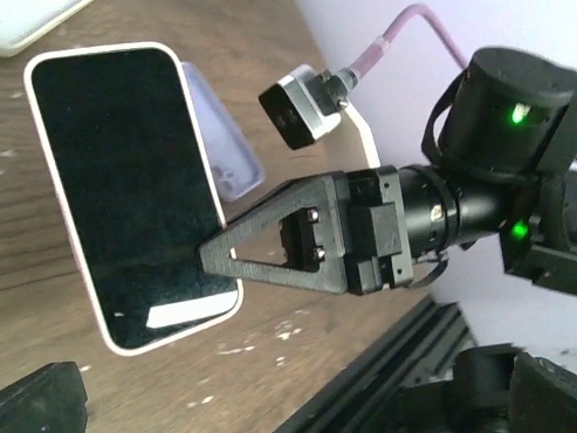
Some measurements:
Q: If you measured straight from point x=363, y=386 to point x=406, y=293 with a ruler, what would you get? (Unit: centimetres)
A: Roughly 20.7cm
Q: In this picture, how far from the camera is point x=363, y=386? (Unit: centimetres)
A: Roughly 50.2cm
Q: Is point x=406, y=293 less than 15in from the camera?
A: No
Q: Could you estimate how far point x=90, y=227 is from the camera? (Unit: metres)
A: Roughly 0.217m
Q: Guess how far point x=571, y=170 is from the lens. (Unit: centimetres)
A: Roughly 30.3cm
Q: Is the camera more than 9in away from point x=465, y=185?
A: Yes
